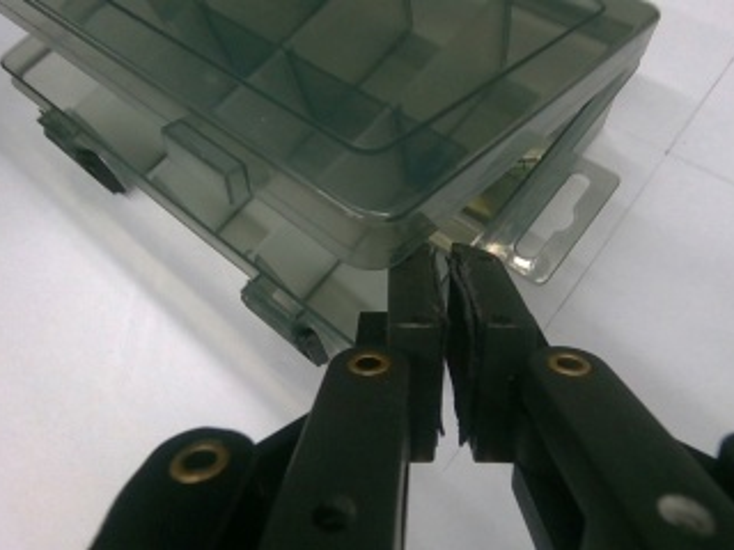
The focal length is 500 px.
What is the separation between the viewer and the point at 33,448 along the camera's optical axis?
0.180m

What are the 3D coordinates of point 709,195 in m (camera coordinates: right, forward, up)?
(0.120, 0.166, 0.028)

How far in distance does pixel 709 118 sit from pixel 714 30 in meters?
0.044

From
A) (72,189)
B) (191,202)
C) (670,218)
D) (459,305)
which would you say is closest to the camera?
(459,305)

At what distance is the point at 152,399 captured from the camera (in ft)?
0.583

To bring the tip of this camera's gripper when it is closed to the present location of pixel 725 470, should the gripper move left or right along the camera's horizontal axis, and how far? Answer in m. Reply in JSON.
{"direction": "right", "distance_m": 0.025}

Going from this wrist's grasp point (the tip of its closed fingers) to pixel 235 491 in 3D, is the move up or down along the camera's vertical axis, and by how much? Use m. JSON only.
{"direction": "down", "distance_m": 0.017}

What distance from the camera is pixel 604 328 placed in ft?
0.511

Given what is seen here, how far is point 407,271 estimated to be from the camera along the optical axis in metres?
0.095

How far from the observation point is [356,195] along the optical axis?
96mm

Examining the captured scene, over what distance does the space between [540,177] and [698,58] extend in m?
0.113

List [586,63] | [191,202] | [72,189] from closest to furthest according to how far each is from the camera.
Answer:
[586,63], [191,202], [72,189]

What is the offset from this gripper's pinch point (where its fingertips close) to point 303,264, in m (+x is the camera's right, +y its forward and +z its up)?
(-0.037, 0.055, 0.010)

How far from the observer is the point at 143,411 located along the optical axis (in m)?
0.177

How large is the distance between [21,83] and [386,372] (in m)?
0.198

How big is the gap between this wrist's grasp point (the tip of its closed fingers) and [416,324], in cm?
3.3

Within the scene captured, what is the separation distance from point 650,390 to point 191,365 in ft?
0.498

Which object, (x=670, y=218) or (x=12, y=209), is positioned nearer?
(x=670, y=218)

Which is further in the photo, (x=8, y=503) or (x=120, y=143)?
(x=120, y=143)

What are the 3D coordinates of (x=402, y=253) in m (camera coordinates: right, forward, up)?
(0.007, 0.096, 0.004)

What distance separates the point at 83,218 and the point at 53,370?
0.064 m

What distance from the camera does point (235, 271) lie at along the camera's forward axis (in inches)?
7.52

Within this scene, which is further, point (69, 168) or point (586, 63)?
point (69, 168)

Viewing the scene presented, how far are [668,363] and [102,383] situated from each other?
191 mm

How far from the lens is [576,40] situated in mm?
146

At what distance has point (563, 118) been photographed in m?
0.138

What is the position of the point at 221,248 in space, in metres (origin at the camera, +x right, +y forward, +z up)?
(-0.043, 0.152, 0.008)
